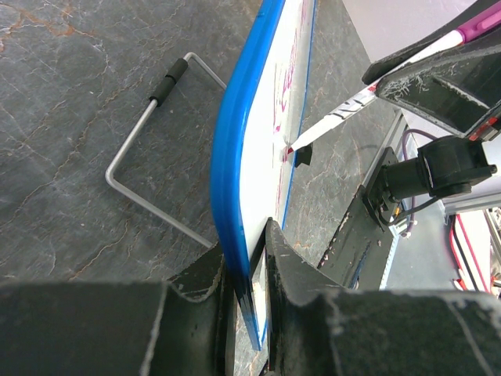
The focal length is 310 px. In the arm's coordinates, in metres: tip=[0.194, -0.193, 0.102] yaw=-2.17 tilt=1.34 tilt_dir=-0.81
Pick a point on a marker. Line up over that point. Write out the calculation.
Marker: pixel (488, 19)
Spot straight below the gripper: (160, 255)
Error right in the picture: about 0.097 m
Error up in the picture: about 0.123 m
Picture right, in the arm's axes = (cos(yaw), sin(yaw)) = (cos(-2.17), sin(-2.17)) = (-0.564, -0.826)
Picture up, in the arm's axes = (-sin(yaw), cos(yaw)) = (0.826, -0.564)
Move = error right * picture right + error up * picture up = 0.097 * (-0.564, -0.826) + 0.123 * (0.826, -0.564) = (0.047, -0.149) m
Goal = tip + move = (0.194, -0.193) + (0.047, -0.149) = (0.241, -0.342) m
Length of the move = sqrt(0.047^2 + (-0.149)^2) = 0.156 m
Lined up before moving (within 0.02 m)? 0.156 >= 0.02, so no
